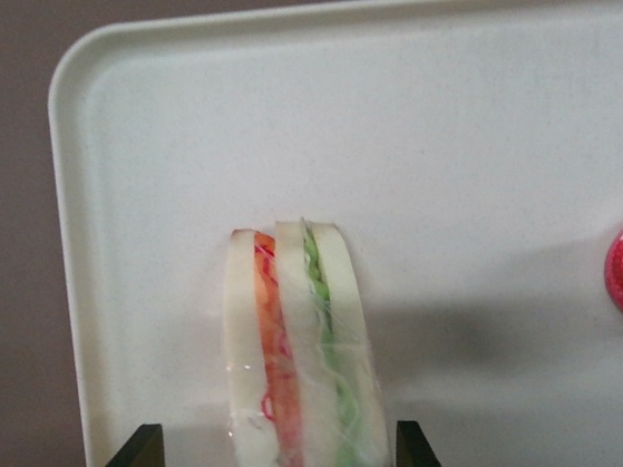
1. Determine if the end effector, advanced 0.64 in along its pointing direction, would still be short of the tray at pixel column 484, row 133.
Yep.
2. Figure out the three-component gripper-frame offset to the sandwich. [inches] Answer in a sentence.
The fingertips will meet the sandwich after a gripper-frame move of 0.4 in to the right, 0.9 in up and 1.0 in back.
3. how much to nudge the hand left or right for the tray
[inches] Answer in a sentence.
Seen from the wrist camera, the tray is offset from the fingertips by 3.4 in to the right.
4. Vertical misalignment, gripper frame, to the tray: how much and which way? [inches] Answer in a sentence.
In the end effector frame, the vertical misalignment between the approach axis and the tray is 4.2 in up.
